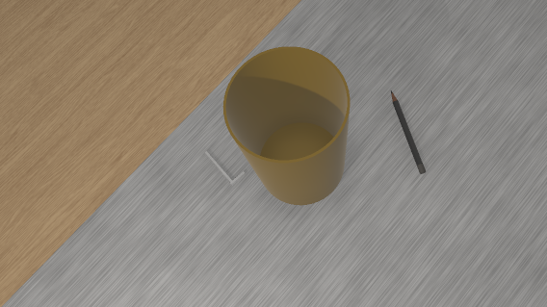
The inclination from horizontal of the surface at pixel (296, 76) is 90°.
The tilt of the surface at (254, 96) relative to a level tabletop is 90°.
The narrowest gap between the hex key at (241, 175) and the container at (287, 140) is 0.019 m.
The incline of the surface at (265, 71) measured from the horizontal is 90°.
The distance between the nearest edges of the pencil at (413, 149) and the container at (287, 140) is 0.092 m.
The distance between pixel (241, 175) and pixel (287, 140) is 0.084 m.
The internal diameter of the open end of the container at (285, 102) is 0.120 m.
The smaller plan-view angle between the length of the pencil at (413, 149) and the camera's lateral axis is 75°.
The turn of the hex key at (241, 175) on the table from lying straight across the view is 50°.
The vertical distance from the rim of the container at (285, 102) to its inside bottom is 0.191 m.
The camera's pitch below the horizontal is 69°.
